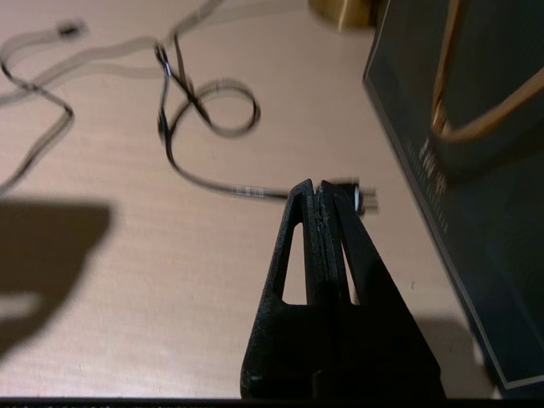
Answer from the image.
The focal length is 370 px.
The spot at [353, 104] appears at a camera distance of 39.4 centimeters.
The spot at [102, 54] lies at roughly 42.2 centimeters from the camera.
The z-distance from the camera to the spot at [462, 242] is 27.3 centimeters.
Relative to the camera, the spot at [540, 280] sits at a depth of 20.6 centimeters.
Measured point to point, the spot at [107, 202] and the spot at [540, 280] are 32.0 centimeters apart.
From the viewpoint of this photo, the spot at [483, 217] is 24.7 centimeters away.
